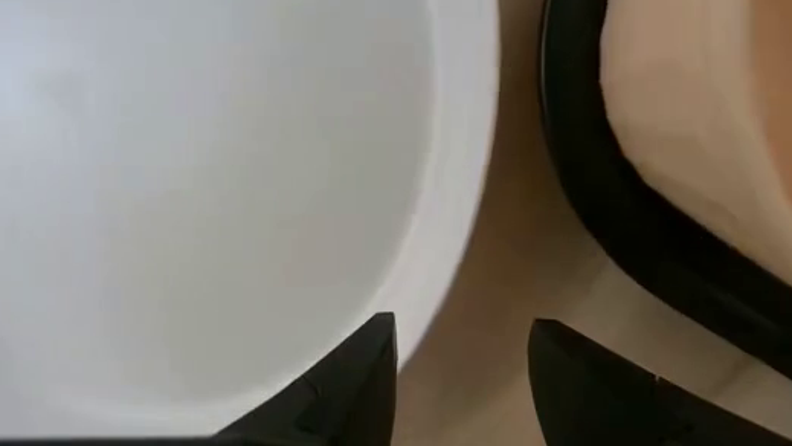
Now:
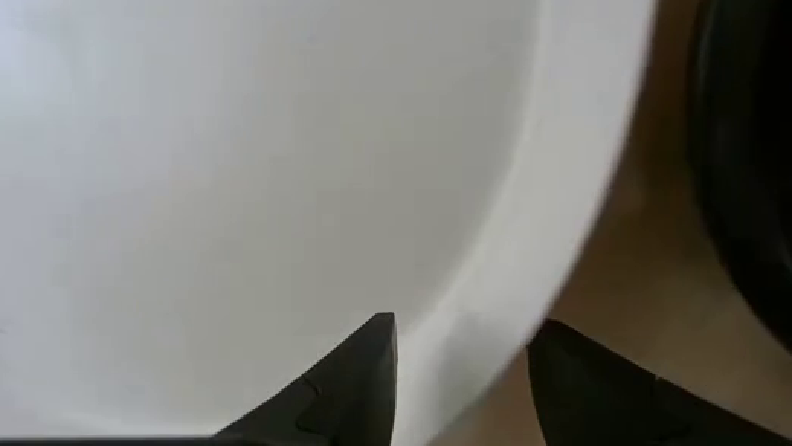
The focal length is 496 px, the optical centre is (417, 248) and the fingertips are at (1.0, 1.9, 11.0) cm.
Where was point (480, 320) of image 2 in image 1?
[417, 292]
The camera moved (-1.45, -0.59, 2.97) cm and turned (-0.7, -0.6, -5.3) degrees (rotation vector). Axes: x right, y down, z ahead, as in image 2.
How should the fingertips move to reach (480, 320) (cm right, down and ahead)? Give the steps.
In image 1: (417, 292)
Lens distortion: small
With the camera's turn undone = (417, 292) rotated by (0.7, 0.6, 5.3) degrees = (418, 286)
Disparity in x = 418 − 480 = -62 px
Pixels from centre = 418 − 417 = 1 px
Depth = (focal length × move right − pixels from centre × move ahead) ÷ disparity = (496 × (-1.45) − 1 × 2.97) ÷ (-62) = (-719.2 − 2.97) ÷ (-62) = -722.17 ÷ (-62) = 11.6 cm
Right of the camera = (x − centre x) × depth ÷ focal length = (480 − 417) × 11.6 ÷ 496 = 1.5 cm
Down from the camera = (y − centre y) × depth ÷ focal length = (320 − 248) × 11.6 ÷ 496 = 1.7 cm
Offset = (right, down, depth) − fingertips = (1.5, 1.7, 11.6) − (1.0, 1.9, 11.0) = (0.5, -0.2, 0.6) cm
Between the fingers? maybe
